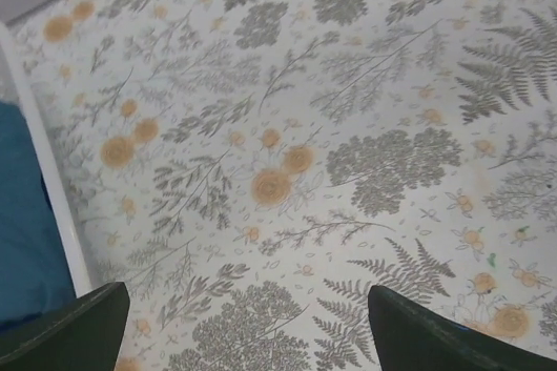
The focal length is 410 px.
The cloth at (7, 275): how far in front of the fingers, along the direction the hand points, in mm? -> 126 mm
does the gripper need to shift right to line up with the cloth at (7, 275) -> no
